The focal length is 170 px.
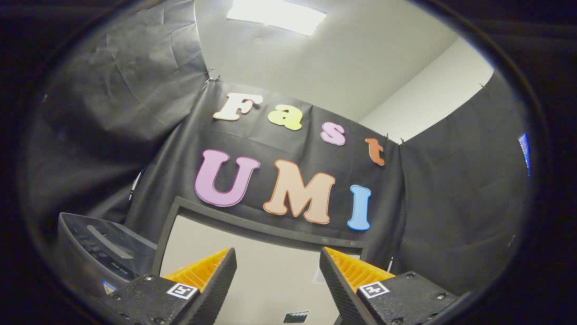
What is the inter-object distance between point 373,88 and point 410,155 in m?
1.031

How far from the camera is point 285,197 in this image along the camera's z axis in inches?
23.29

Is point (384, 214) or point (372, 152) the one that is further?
point (372, 152)

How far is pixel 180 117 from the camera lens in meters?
0.703

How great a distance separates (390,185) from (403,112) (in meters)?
1.004

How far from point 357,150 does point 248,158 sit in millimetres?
555

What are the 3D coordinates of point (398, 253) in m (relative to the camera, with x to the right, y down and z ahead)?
(0.564, 0.504, 0.608)

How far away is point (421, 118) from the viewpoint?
3.450ft

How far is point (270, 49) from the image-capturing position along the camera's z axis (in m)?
1.276

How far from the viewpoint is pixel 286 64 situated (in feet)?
4.702

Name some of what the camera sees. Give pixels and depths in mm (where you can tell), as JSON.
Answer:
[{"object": "black cloth wall", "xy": [299, 139], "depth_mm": 776}, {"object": "grey washing machine", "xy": [100, 250]}, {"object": "table", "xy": [268, 292]}]

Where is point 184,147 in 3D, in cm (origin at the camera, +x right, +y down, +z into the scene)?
(-42.8, -8.0, 61.4)

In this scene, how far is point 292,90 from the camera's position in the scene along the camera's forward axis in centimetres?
173.4

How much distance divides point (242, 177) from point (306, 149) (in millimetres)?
314

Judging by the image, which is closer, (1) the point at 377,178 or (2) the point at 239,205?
(2) the point at 239,205

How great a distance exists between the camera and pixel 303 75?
1545 millimetres

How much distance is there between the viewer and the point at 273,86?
1.694 metres
